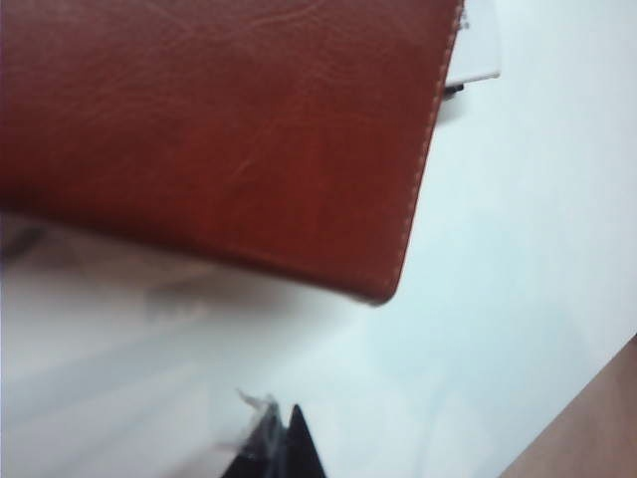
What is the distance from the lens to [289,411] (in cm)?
14.7

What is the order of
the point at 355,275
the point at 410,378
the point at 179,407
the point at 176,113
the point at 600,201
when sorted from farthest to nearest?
the point at 600,201 → the point at 410,378 → the point at 179,407 → the point at 355,275 → the point at 176,113

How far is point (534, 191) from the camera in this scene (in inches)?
8.30

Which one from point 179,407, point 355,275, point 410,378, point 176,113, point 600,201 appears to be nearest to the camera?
point 176,113

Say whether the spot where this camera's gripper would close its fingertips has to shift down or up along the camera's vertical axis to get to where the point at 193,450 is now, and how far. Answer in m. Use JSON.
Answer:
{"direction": "down", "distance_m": 0.023}

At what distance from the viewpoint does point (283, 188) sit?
0.094m

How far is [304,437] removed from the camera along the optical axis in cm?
8.4

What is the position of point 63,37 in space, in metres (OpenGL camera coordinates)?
(-0.043, 0.033, -0.073)

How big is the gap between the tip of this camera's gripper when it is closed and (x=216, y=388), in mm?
47

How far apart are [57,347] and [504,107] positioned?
187 millimetres

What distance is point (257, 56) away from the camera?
0.296 feet

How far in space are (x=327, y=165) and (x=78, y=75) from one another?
0.049 m

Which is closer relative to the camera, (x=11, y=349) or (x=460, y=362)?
(x=11, y=349)

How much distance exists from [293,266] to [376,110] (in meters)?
0.042

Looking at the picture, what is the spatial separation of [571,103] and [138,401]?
0.748 feet

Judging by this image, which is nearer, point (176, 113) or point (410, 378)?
point (176, 113)

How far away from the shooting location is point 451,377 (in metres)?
0.186

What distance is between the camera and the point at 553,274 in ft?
0.727

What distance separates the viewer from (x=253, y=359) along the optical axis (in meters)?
0.140

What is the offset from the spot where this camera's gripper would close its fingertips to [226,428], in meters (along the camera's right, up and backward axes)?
(-0.021, -0.019, -0.042)

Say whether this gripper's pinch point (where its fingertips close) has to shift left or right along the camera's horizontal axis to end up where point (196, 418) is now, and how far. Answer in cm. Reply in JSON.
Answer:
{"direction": "left", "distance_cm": 2.9}

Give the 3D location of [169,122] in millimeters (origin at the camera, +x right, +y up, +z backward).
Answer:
(-28, 21, -82)

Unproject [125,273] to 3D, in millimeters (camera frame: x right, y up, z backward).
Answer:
(-53, -9, -120)

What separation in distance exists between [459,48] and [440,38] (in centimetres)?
3.9

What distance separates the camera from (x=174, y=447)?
129 mm

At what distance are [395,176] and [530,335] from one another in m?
0.144
